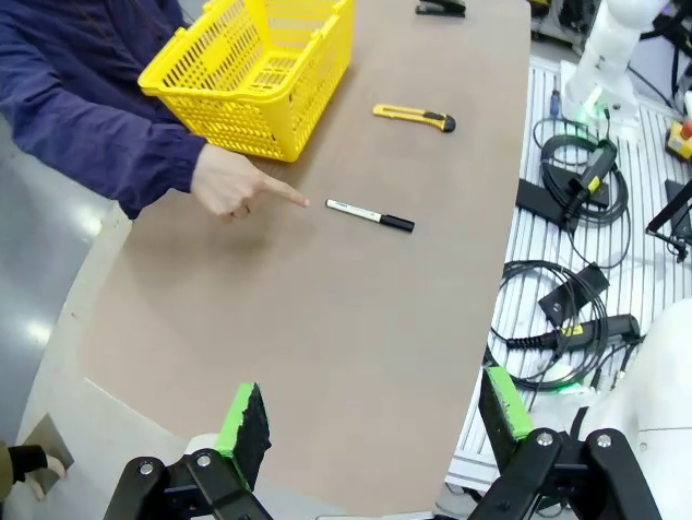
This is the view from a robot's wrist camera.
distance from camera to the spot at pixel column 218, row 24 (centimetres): 60
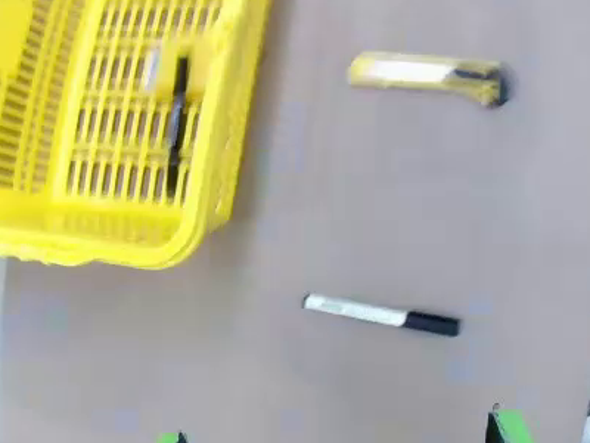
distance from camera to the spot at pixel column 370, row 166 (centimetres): 46
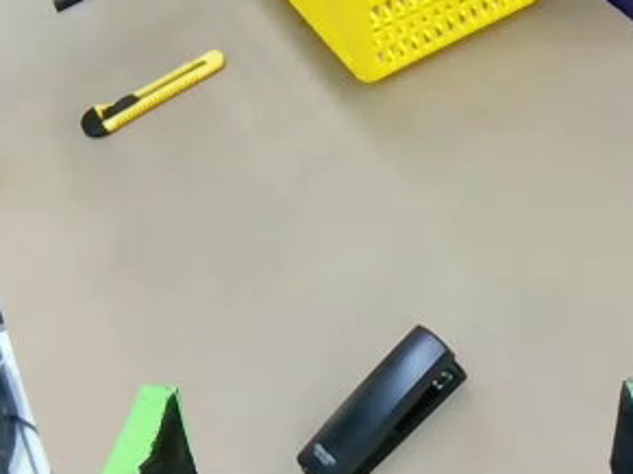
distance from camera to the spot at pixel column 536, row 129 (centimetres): 60
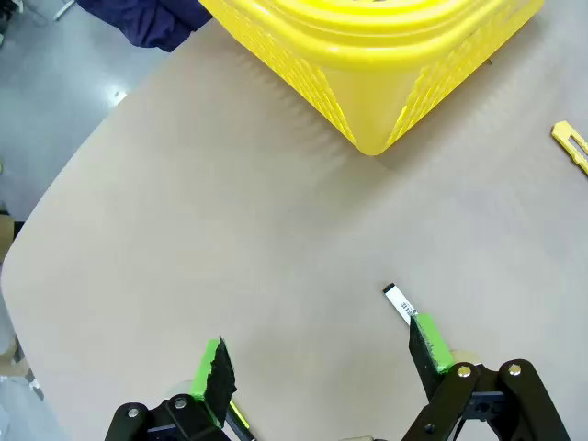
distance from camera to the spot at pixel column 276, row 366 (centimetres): 24
